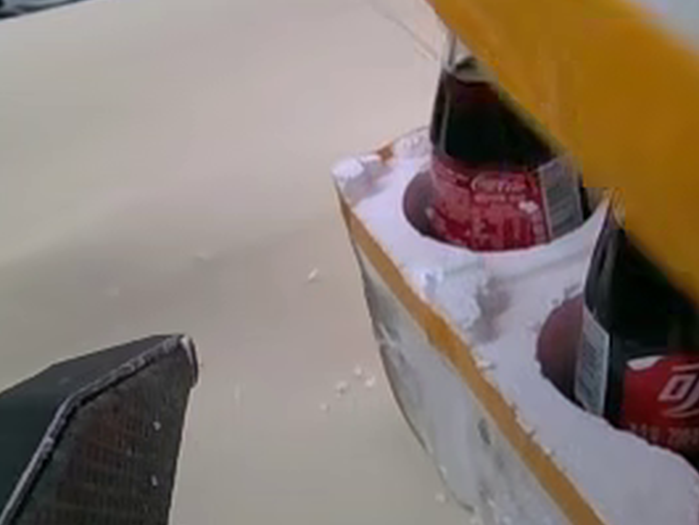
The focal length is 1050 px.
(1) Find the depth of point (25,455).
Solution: About 0.071 meters
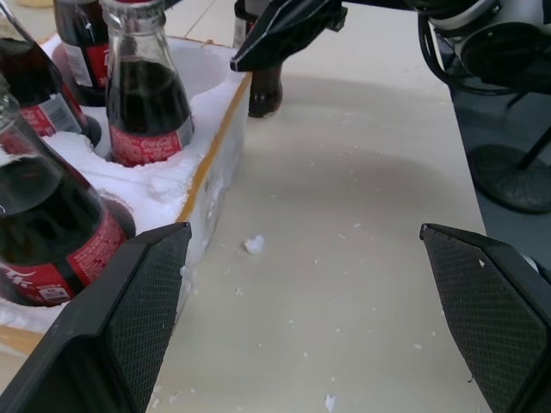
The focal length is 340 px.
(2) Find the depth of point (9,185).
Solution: About 0.119 meters
